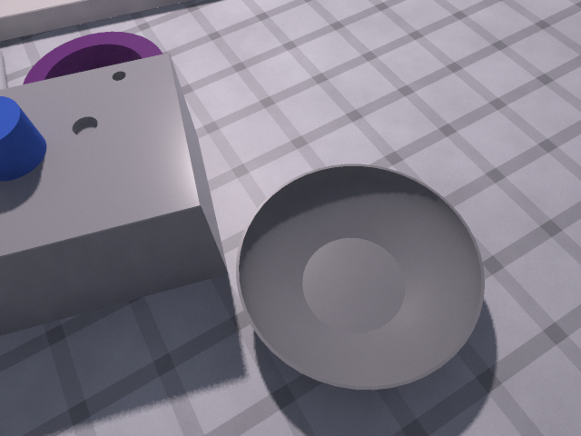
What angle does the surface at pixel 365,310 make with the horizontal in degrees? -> 0
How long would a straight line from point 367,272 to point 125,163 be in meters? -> 0.145
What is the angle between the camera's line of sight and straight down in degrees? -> 31
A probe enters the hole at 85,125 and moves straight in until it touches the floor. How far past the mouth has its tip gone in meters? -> 0.005
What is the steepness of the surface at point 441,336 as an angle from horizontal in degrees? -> 43
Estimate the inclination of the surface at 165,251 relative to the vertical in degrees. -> 0
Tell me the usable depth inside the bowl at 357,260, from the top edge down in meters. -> 0.029
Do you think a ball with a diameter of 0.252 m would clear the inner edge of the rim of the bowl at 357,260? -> No
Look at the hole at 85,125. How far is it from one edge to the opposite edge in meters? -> 0.013
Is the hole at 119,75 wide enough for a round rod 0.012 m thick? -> No
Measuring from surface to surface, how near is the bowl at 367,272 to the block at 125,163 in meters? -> 0.011
